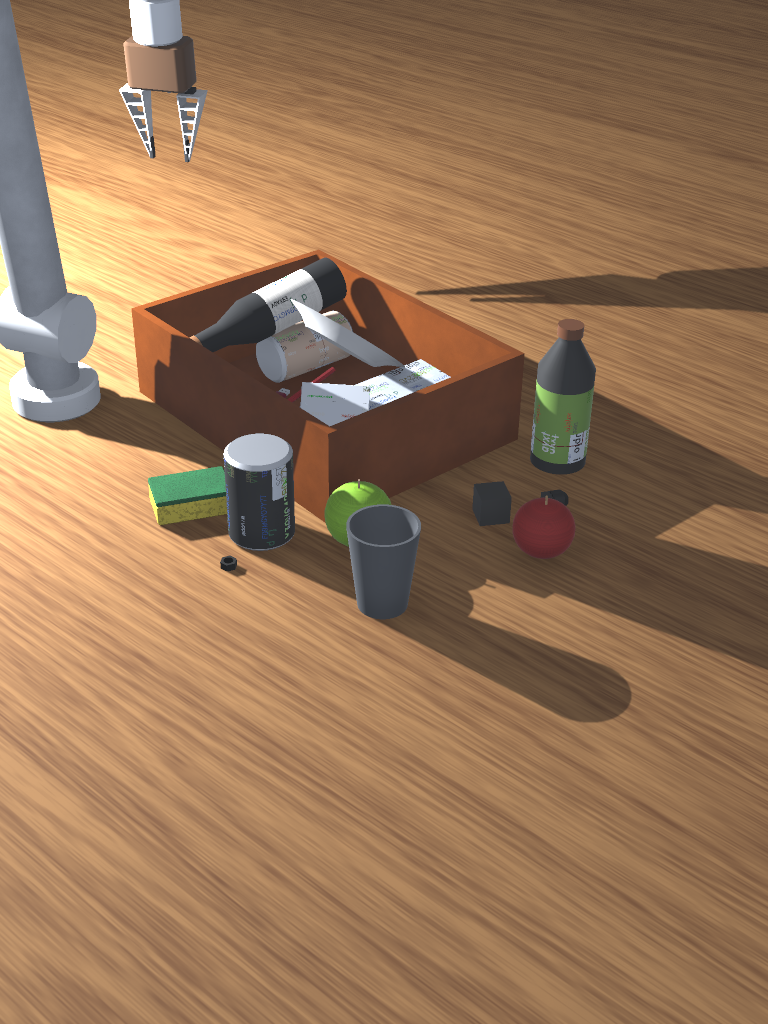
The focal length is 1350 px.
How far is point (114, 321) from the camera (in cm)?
194.5
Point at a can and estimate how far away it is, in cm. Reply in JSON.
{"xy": [298, 350], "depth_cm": 176.5}
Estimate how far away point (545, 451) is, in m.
1.608
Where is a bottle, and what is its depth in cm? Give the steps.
Position in the image: (276, 306)
Edges: (258, 290), (278, 331)
Size in the image = √((278 − 258)² + (331 − 290)²) = 46 px
Actual size ≈ 5.8 cm
Distance from the camera = focal length × actual size / size in the image = 1350 × 5.8 / 46 = 170.2 cm
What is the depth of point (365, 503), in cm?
144.6
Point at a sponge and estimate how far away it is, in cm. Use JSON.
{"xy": [188, 495], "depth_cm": 151.3}
